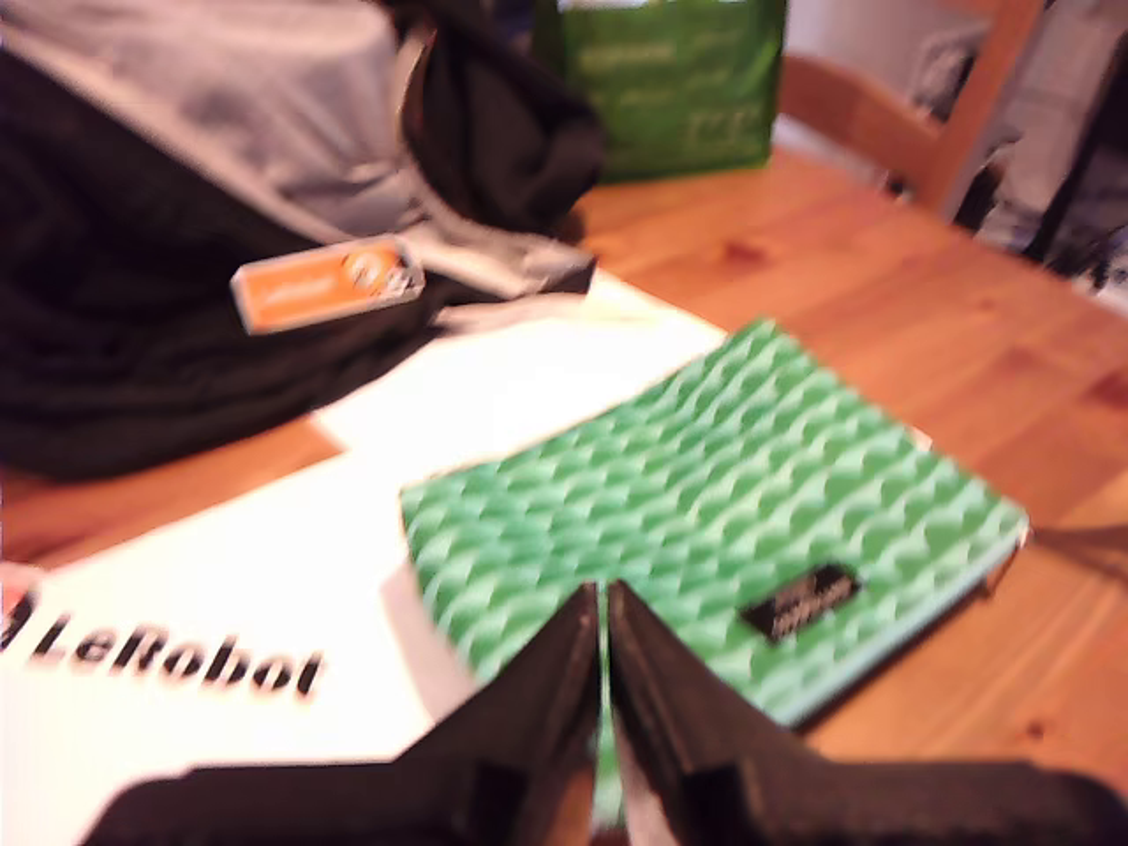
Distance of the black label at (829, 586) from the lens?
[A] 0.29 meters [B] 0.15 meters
A
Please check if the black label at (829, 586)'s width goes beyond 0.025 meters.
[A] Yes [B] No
B
